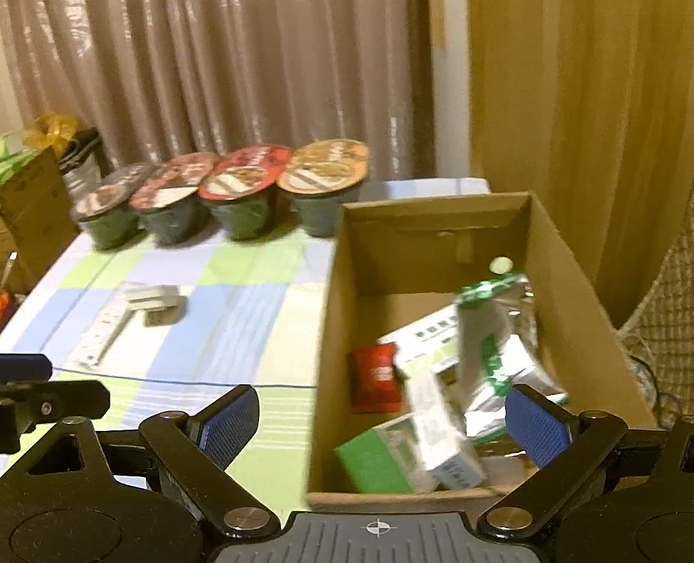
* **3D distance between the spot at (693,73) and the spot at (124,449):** 93.8 centimeters.
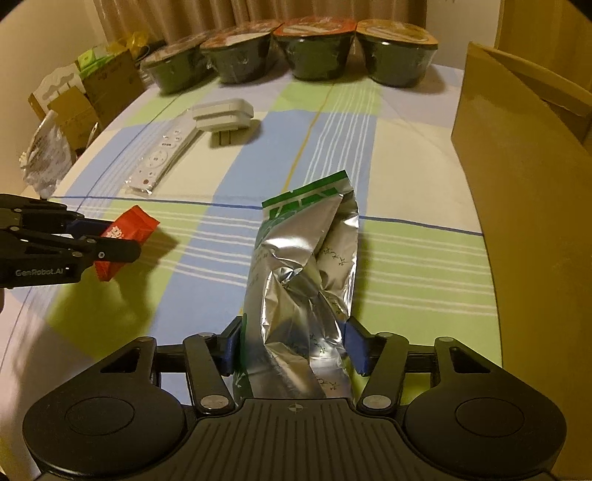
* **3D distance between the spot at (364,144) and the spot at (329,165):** 5.3 centimeters.
